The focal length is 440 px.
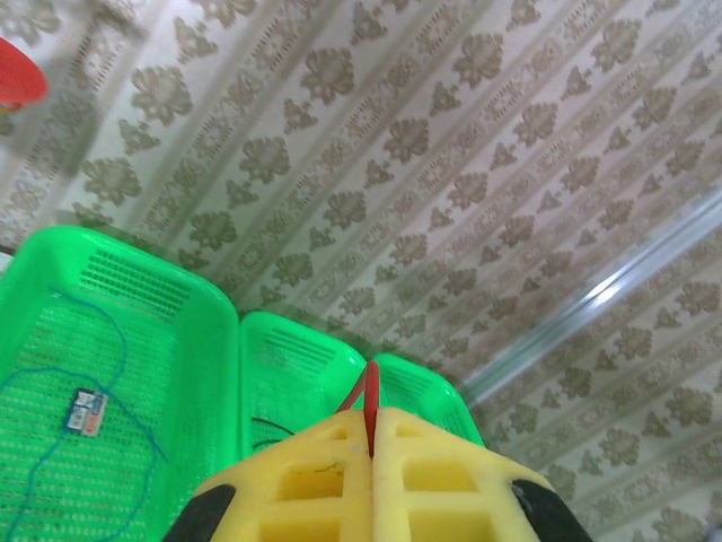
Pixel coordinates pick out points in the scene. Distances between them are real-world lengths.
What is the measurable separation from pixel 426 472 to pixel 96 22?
0.551m

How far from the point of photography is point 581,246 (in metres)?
0.826

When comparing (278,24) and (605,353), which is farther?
(605,353)

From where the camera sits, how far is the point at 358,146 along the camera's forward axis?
23.54 inches

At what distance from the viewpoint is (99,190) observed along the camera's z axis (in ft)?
1.828

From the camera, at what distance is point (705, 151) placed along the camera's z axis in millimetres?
740

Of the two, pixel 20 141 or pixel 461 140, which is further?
pixel 461 140

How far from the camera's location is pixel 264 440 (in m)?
0.632

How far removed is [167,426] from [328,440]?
548mm

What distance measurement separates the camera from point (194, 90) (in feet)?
1.665

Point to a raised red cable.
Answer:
[369,390]

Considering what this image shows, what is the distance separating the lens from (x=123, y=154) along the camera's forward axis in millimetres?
535

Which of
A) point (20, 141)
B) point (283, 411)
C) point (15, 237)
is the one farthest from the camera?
point (283, 411)

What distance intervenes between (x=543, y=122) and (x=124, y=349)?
2.176ft

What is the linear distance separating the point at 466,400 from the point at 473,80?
2.424ft

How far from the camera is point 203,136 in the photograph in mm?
543

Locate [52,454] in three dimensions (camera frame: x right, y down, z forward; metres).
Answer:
(-0.317, 0.185, 0.441)

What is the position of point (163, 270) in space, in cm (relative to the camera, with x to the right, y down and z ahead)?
(-27.7, -0.2, 60.0)
